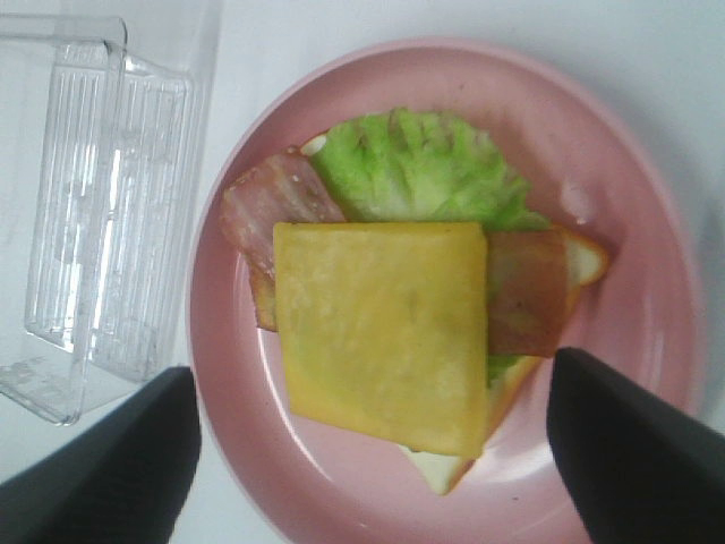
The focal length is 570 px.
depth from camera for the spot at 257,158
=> The spot at 257,158 sits about 25.2 centimeters away.
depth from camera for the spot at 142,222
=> The spot at 142,222 sits about 32.4 centimeters away.
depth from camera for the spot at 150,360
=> The spot at 150,360 sits about 32.4 centimeters away.
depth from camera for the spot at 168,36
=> The spot at 168,36 sits about 31.0 centimeters away.
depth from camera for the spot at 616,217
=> The spot at 616,217 sits about 19.4 centimeters away.
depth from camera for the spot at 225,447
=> The spot at 225,447 sits about 25.7 centimeters away.
